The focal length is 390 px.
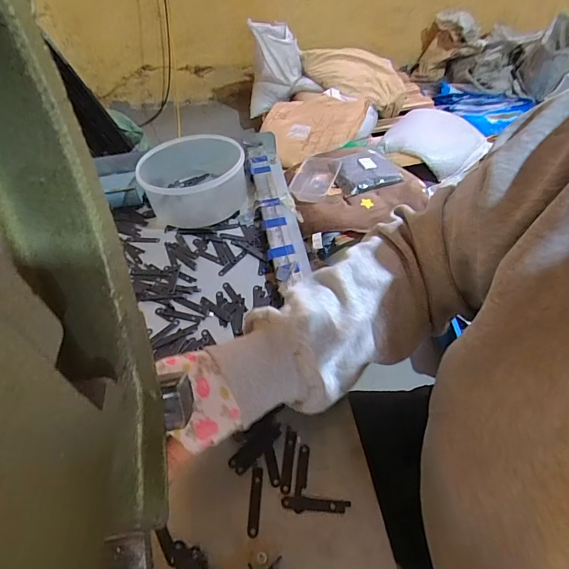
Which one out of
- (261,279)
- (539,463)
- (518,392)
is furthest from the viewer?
(261,279)

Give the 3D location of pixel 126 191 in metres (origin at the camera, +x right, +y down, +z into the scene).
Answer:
(-0.240, -0.141, 0.594)

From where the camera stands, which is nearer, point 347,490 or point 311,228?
point 347,490

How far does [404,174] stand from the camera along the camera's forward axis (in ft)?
3.55

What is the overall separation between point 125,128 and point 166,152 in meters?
1.38

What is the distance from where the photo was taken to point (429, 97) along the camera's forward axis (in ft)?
7.66

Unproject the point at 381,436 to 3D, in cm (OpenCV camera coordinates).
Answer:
(13.9, 21.8, 56.5)

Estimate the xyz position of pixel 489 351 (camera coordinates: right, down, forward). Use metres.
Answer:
(0.135, 0.044, 0.258)

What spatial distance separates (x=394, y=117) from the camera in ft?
6.90

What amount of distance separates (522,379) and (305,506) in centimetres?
18.9

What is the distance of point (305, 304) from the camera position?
0.30 meters

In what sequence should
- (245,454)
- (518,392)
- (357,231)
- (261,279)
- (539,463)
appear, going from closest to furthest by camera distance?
1. (539,463)
2. (518,392)
3. (245,454)
4. (261,279)
5. (357,231)

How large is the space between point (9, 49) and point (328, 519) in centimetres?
33.6

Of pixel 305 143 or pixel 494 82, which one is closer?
pixel 305 143

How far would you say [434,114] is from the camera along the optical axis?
2.09 meters

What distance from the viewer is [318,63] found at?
2.15 meters

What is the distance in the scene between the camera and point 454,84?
2387mm

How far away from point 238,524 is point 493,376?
22.4 centimetres

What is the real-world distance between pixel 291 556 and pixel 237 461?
84 mm

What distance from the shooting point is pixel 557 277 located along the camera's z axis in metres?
0.22

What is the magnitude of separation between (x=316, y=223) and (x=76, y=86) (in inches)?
45.25

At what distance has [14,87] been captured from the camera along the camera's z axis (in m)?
0.12

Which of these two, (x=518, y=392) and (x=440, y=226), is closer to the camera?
(x=518, y=392)
